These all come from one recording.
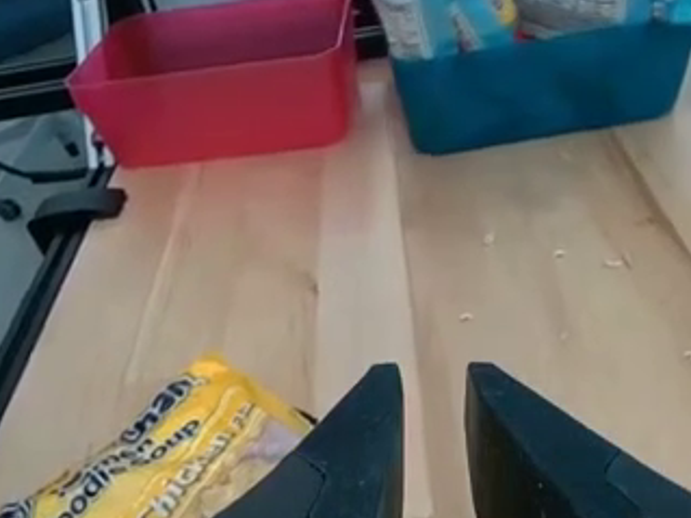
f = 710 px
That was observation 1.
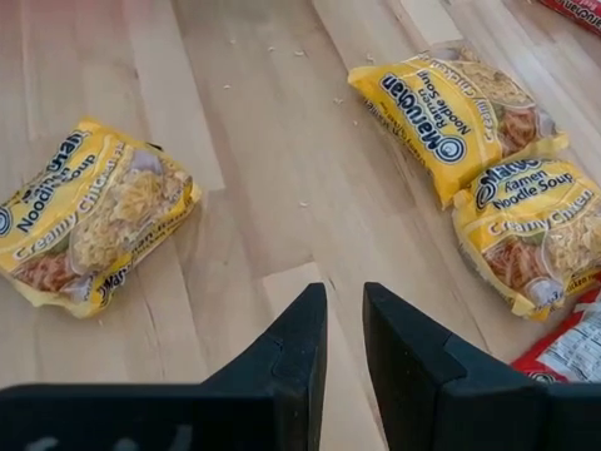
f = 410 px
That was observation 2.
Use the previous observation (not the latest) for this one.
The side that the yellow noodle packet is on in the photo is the left.
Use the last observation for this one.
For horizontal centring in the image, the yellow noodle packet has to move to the right.
